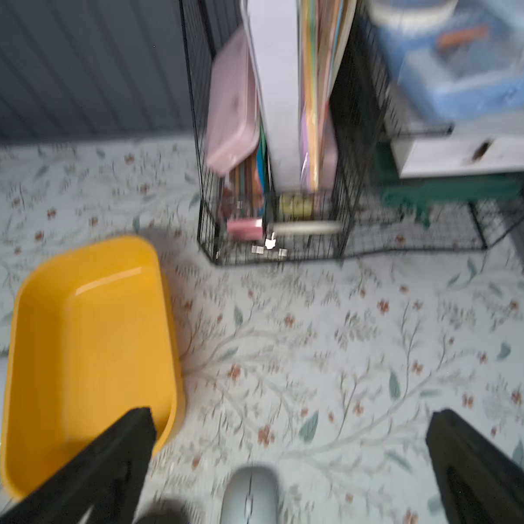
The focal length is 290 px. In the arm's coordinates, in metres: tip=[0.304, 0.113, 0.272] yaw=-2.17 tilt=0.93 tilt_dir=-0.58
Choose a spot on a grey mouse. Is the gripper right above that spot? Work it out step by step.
Grey mouse: at (249, 503)
Spot straight below the gripper: (299, 418)
Gap right in the image ≈ -0.052 m
Gap up in the image ≈ -0.074 m
Image right, in the arm's axes = (cos(yaw), sin(yaw)) = (cos(-2.17), sin(-2.17)) = (-0.564, -0.826)
Image up, in the arm's axes = (-sin(yaw), cos(yaw)) = (0.826, -0.564)
Move = gap right × image right + gap up × image up = -0.052 × (-0.564, -0.826) + (-0.074) × (0.826, -0.564) = (-0.032, 0.085) m
Goal = tip + move = (0.304, 0.113) + (-0.032, 0.085) = (0.272, 0.198) m
Distance to move = √((-0.032)² + 0.085²) = 0.091 m
Lined up (within 0.02 m)? 0.091 ≥ 0.02, so no
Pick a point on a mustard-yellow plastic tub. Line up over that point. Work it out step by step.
Mustard-yellow plastic tub: at (94, 364)
Spot straight below the gripper: (299, 418)
Gap right in the image ≈ -0.257 m
Gap up in the image ≈ 0.053 m
Image right, in the arm's axes = (cos(yaw), sin(yaw)) = (cos(-2.17), sin(-2.17)) = (-0.564, -0.826)
Image up, in the arm's axes = (-sin(yaw), cos(yaw)) = (0.826, -0.564)
Move = gap right × image right + gap up × image up = -0.257 × (-0.564, -0.826) + 0.053 × (0.826, -0.564) = (0.189, 0.182) m
Goal = tip + move = (0.304, 0.113) + (0.189, 0.182) = (0.493, 0.295) m
Distance to move = √(0.189² + 0.182²) = 0.262 m
Lined up before moving (within 0.02 m)? 0.262 ≥ 0.02, so no
